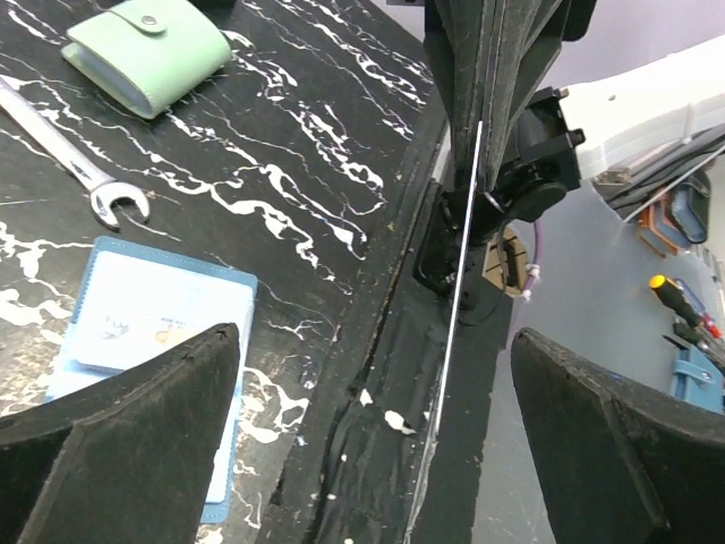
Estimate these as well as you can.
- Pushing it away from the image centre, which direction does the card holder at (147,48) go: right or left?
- Left.
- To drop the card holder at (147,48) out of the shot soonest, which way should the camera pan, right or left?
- Right.
